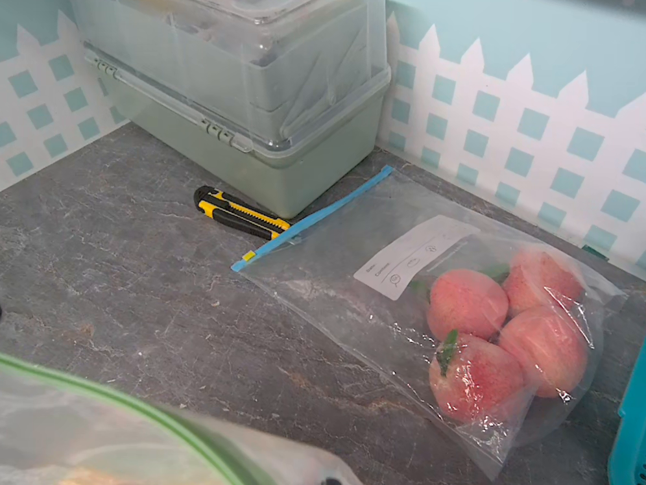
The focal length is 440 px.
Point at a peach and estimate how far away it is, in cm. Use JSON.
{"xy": [468, 305], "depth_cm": 40.2}
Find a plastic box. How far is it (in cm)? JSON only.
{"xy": [235, 32], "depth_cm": 42.6}
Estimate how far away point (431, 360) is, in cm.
43.3
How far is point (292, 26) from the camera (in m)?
0.421
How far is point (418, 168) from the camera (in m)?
0.617
